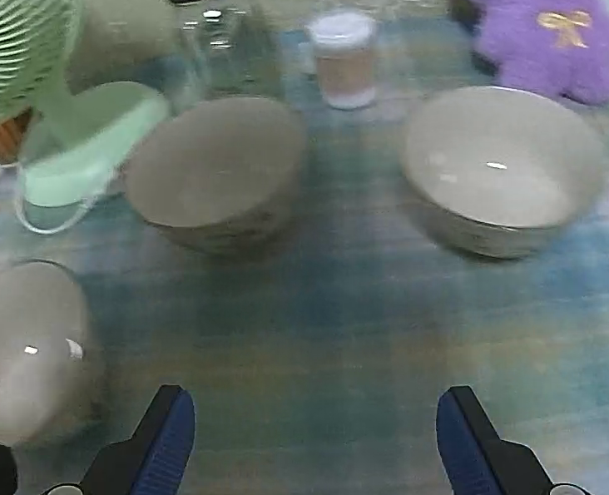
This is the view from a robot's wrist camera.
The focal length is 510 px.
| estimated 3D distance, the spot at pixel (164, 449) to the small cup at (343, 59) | 362 millimeters |
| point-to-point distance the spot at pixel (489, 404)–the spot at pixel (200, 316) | 186 millimeters |
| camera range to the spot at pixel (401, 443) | 253 millimeters |
